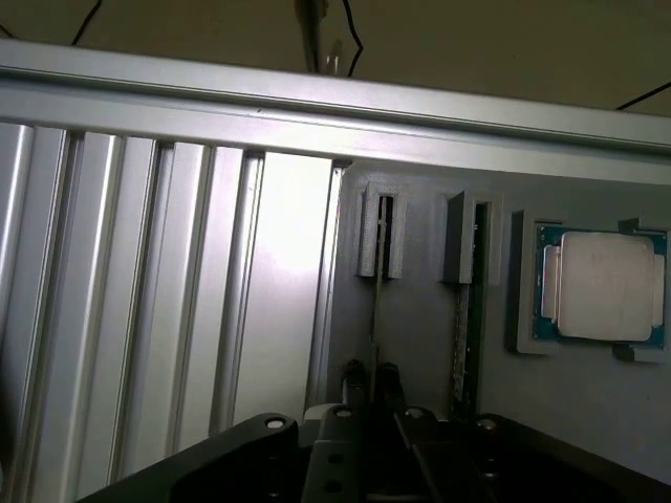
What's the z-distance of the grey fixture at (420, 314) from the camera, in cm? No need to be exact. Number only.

17

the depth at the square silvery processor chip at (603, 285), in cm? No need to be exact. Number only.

16

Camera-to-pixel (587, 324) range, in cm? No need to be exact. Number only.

16

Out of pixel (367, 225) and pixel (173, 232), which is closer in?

pixel (367, 225)

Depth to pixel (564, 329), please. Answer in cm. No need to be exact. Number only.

16

